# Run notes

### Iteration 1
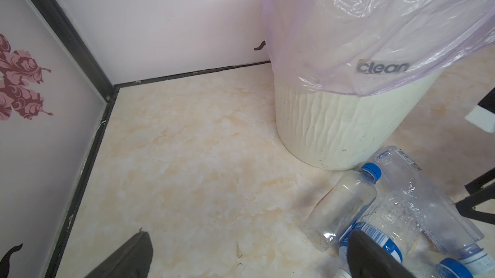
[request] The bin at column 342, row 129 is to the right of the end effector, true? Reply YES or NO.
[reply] YES

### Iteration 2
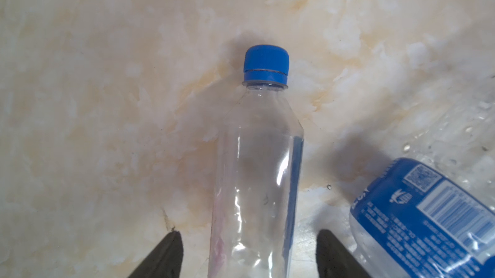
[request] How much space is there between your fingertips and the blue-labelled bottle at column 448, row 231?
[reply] about 93 mm
